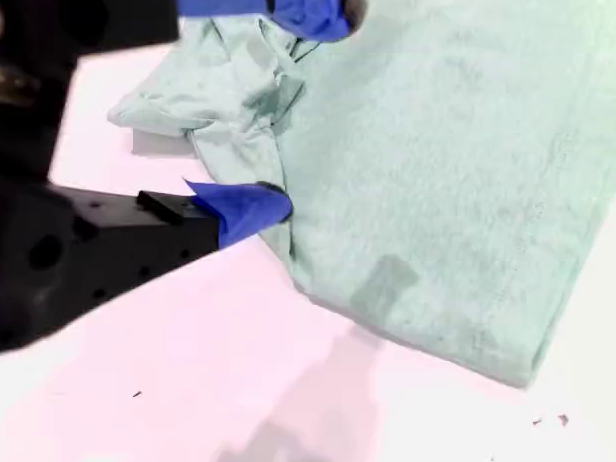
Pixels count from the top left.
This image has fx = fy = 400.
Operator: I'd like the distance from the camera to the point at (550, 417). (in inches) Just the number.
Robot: 4.3
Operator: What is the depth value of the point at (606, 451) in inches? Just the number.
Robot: 3.9
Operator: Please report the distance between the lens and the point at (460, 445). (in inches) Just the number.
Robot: 4.6
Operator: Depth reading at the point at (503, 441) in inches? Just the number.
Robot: 4.4
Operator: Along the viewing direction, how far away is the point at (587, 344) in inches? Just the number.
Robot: 4.3
